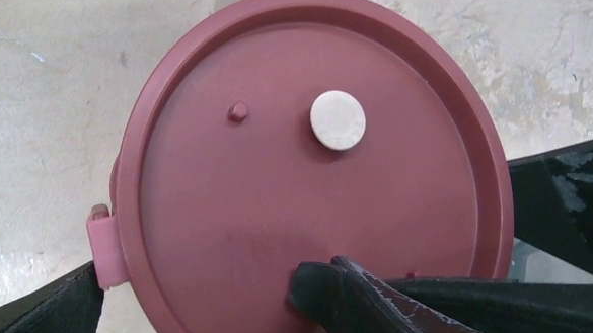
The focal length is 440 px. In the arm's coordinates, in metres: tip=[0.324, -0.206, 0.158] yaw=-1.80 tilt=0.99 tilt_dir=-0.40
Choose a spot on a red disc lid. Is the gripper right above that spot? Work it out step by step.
Red disc lid: pixel (249, 201)
Where the gripper would land: (220, 263)
Offset right in the picture ~ 0.009 m
Offset up in the picture ~ 0.020 m
Picture right, in the arm's axes = (cos(yaw), sin(yaw)) = (cos(-1.80), sin(-1.80)) = (-0.227, -0.974)
Picture up, in the arm's axes = (-sin(yaw), cos(yaw)) = (0.974, -0.227)
Move = offset right * picture right + offset up * picture up = 0.009 * (-0.227, -0.974) + 0.020 * (0.974, -0.227) = (0.017, -0.013) m
New position = tip + move = (0.324, -0.206) + (0.017, -0.013) = (0.341, -0.219) m
Distance to move = sqrt(0.017**2 + (-0.013)**2) = 0.021 m
Lined up (within 0.02 m)? 0.021 >= 0.02, so no
